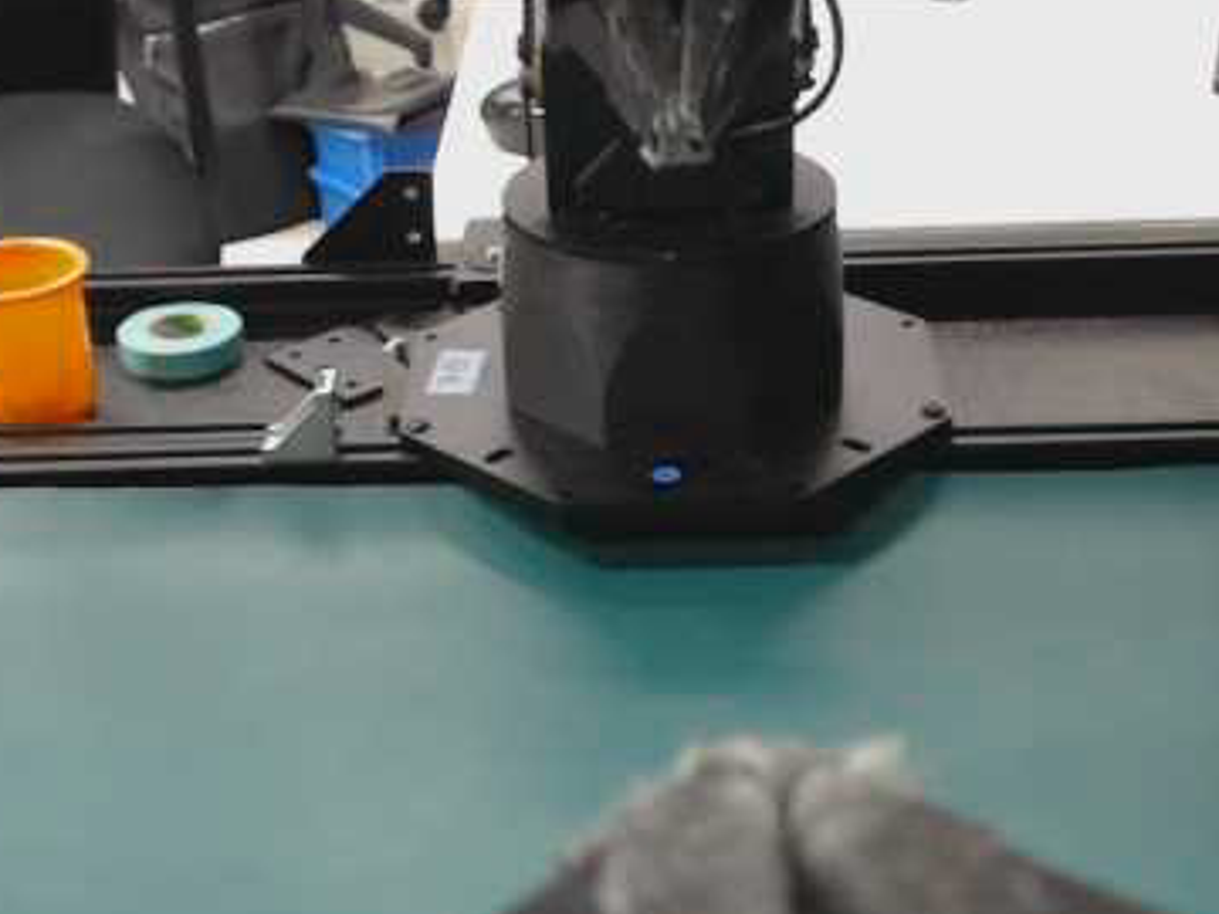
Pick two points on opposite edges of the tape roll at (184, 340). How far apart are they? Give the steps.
Actual size ≈ 4.9 cm
Edges: (116, 343), (242, 343)
Size in pixels = 242 − 116 = 126 px
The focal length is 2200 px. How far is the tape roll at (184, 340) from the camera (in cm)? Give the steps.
Depth = focal length × actual size ÷ size in pixels = 2200 × 4.9 ÷ 126 = 85.6 cm
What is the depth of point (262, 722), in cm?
66.7
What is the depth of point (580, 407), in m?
0.763
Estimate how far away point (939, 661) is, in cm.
68.8
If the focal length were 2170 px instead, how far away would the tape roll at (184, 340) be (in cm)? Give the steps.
Depth = focal length × actual size ÷ size in pixels = 2170 × 4.9 ÷ 126 = 84.4 cm
